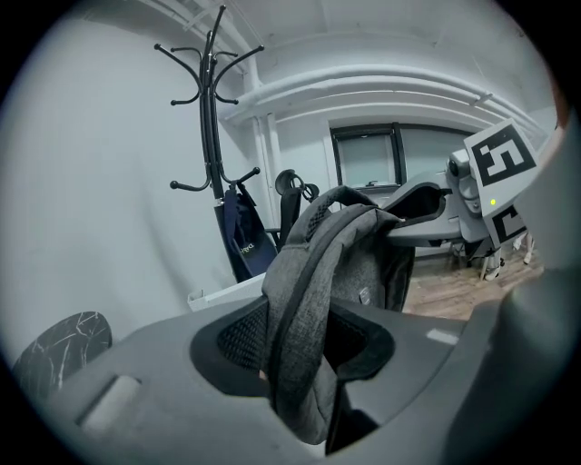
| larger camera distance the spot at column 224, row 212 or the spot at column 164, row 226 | spot at column 164, row 226 |
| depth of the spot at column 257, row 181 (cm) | 180 |
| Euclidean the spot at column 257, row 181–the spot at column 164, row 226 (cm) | 130 |
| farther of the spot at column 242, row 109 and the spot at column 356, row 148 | spot at column 356, row 148 |
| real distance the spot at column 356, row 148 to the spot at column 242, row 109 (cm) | 155 |
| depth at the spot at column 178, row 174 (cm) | 86 |
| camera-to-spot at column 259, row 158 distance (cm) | 153 |
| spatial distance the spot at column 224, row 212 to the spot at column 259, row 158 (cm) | 142 |
